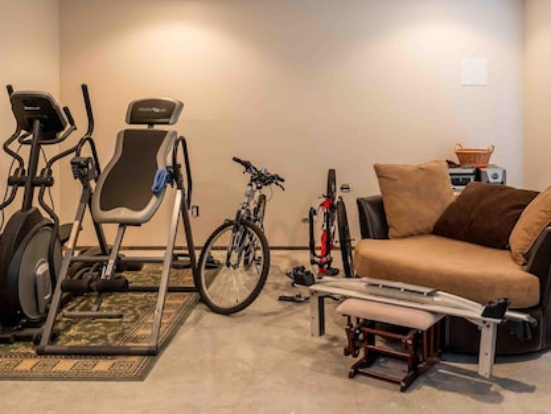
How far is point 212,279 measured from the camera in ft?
15.4

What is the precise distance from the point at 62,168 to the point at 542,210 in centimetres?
445

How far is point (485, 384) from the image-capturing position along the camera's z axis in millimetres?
2848

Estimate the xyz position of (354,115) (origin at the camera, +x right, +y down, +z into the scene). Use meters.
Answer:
(0.76, -0.88, 5.57)

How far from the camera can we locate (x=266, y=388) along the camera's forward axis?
288cm

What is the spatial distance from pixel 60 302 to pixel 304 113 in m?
2.89

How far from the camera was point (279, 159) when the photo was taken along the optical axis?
5.67m

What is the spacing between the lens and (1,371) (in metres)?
3.12

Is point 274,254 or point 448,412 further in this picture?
point 274,254

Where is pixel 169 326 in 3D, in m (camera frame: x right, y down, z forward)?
(-0.66, 0.74, 3.73)

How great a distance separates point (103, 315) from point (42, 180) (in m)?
0.92

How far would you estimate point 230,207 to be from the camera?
5767 mm

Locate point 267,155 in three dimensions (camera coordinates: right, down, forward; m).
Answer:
(-0.07, -0.50, 5.68)

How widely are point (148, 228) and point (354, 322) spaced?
2.87 m

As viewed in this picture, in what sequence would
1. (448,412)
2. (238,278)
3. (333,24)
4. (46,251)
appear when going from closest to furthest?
(448,412) < (46,251) < (238,278) < (333,24)

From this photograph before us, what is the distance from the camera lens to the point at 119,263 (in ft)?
15.5

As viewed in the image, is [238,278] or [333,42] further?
[333,42]

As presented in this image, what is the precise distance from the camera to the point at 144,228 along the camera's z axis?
5.88m

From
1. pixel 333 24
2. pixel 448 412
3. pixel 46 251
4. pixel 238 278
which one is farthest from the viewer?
pixel 333 24

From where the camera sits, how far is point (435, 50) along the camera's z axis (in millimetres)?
5425

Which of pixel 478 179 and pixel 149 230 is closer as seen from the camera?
pixel 478 179

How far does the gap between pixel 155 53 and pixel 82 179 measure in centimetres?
212

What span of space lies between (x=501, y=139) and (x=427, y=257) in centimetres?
264
